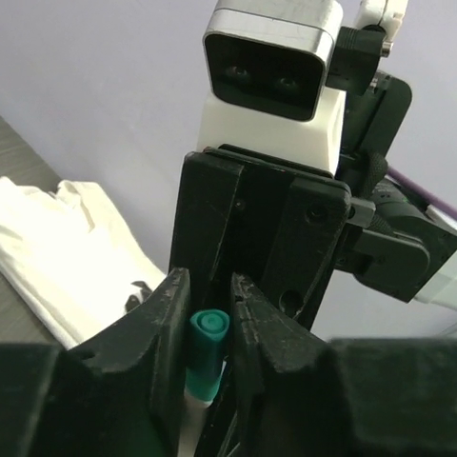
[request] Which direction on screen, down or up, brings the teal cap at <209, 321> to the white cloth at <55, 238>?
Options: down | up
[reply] up
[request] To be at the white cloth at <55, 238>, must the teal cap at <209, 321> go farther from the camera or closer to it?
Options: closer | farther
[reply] farther
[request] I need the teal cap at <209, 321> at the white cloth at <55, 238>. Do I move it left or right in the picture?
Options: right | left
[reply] left
